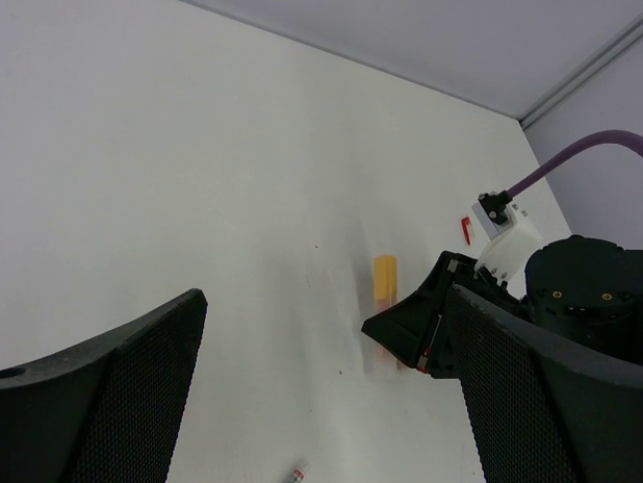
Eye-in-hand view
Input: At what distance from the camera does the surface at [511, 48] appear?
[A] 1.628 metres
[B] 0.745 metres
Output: [B] 0.745 metres
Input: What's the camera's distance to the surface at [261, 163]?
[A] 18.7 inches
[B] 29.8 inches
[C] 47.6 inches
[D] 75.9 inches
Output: [A] 18.7 inches
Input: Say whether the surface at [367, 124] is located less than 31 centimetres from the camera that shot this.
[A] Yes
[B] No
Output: [B] No
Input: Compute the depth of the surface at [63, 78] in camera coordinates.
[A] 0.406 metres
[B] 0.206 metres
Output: [A] 0.406 metres
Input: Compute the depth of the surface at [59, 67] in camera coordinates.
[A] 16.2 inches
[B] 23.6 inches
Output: [A] 16.2 inches
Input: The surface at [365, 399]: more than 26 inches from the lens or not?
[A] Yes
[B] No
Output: [B] No
